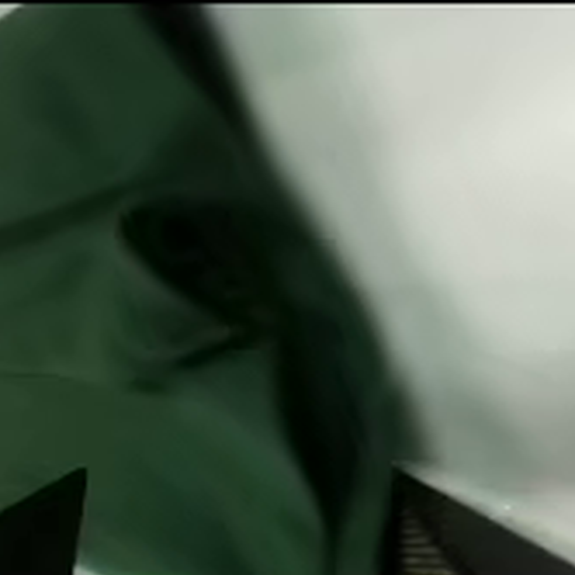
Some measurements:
Q1. Tell me how far into the scene the spot at pixel (368, 185) sits, measured from the camera. Give it in centimeters. Answer in a sentence.
A1. It's roughly 14.6 centimetres from the lens.

Q2. Tell me how far into the scene the spot at pixel (472, 538) sits, measured from the camera. Give it in centimeters. Answer in a sentence.
A2. It's roughly 15.1 centimetres from the lens.

Q3. Tell me how far into the scene the spot at pixel (524, 462) sits, measured from the camera. Give it in centimeters. Answer in a sentence.
A3. It's roughly 15.6 centimetres from the lens.

Q4. Tell me how far into the scene the spot at pixel (320, 316) sits, measured from the camera. Give it in centimeters. Answer in a sentence.
A4. It's roughly 16.5 centimetres from the lens.

Q5. Tell me how far into the scene the spot at pixel (476, 219) sits, measured from the camera. Give it in centimeters. Answer in a sentence.
A5. It's roughly 13.7 centimetres from the lens.

Q6. Tell me how far into the scene the spot at pixel (549, 303) sits, measured from the camera. Give it in centimeters. Answer in a sentence.
A6. It's roughly 13.6 centimetres from the lens.

Q7. Quick one: depth of the spot at pixel (292, 150), in centimeters? Answer in a sentence.
A7. I'd estimate 15.2 centimetres.

Q8. In the actual world, the spot at pixel (472, 538) is how far from the spot at pixel (524, 462), in centimeters? Answer in a sentence.
A8. They're about 1.8 centimetres apart.

